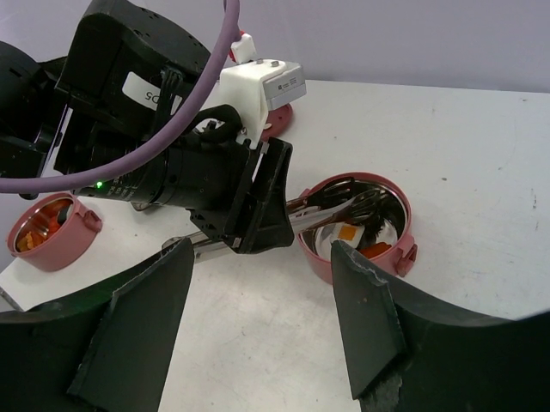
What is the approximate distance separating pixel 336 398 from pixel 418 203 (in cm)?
28.0

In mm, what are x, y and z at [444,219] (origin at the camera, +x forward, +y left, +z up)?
(451, -228, -11)

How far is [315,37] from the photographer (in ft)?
2.252

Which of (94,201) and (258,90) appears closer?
(258,90)

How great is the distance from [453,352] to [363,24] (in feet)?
2.246

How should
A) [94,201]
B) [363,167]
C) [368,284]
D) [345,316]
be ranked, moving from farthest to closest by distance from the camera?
1. [94,201]
2. [363,167]
3. [345,316]
4. [368,284]

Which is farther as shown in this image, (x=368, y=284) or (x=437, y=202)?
(x=437, y=202)

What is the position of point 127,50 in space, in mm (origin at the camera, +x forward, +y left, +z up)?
(168, 74, 81)

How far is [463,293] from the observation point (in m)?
0.386

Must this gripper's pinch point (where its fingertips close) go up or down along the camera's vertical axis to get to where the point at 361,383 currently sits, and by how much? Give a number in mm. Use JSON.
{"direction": "down", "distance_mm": 36}

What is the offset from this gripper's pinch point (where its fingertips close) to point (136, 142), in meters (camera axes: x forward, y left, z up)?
(0.059, 0.080, 0.059)

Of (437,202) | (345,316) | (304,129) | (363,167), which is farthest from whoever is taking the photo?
(304,129)

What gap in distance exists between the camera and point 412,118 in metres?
0.590

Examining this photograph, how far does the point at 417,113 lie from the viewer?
592mm

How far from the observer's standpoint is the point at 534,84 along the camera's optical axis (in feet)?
1.779

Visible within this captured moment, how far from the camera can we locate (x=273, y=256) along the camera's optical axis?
1.640 ft

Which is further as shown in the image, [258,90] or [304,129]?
[304,129]

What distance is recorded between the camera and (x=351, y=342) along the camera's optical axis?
116mm

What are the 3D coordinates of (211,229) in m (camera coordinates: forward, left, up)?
(0.287, 0.054, -0.016)

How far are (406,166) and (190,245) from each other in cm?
45.7

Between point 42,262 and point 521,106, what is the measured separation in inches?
33.85

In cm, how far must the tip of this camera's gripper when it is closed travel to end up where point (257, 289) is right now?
33.7

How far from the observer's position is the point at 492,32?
0.517 metres

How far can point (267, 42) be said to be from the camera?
0.761 m

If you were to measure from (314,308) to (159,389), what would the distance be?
0.337 m

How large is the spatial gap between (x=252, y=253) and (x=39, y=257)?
506mm

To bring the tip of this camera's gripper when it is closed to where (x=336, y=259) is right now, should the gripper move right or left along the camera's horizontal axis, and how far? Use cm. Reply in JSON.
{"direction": "right", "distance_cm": 3.2}
